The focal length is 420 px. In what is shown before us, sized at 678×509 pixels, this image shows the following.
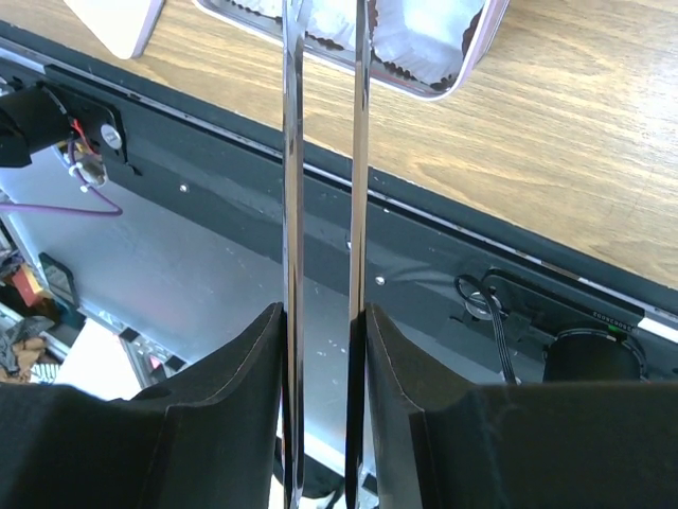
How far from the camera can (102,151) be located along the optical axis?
19.46 inches

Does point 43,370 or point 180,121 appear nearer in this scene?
point 180,121

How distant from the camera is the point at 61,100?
1.524 feet

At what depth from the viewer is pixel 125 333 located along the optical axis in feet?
2.71

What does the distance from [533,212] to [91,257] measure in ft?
2.30

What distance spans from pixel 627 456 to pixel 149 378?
3.447ft

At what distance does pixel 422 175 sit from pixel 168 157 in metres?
0.28

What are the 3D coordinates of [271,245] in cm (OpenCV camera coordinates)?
(-7.6, -1.2, 44.9)

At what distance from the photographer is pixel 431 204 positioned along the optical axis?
13.09 inches

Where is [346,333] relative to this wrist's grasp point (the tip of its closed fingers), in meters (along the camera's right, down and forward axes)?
(0.012, 0.071, 0.343)

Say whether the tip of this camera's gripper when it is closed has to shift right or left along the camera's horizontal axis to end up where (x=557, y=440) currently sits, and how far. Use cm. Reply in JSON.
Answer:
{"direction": "right", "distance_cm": 2.2}

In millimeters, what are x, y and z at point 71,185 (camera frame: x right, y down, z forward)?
(-387, -102, 589)

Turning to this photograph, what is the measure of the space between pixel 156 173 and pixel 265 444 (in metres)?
0.44

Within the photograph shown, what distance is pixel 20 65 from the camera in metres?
0.47

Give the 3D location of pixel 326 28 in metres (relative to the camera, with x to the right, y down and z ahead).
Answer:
(-0.009, -0.140, 0.253)

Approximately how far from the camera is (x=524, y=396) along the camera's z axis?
0.03m

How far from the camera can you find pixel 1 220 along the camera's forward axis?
814mm

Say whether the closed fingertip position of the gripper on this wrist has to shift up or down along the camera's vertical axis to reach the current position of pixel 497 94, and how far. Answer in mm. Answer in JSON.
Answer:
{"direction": "up", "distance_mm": 120}

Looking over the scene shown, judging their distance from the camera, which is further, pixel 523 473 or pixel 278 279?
pixel 278 279

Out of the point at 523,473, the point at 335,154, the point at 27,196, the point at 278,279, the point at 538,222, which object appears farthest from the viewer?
the point at 27,196

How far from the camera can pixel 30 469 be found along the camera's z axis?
3.1 cm

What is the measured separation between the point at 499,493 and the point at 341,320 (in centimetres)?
44.4

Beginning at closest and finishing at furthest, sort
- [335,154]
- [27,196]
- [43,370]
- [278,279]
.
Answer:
1. [335,154]
2. [278,279]
3. [27,196]
4. [43,370]

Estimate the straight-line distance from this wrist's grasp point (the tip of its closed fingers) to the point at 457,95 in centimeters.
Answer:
19.0

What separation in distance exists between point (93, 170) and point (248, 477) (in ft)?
1.84

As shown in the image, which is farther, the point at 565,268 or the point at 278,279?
the point at 278,279

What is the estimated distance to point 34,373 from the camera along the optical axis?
2096 mm
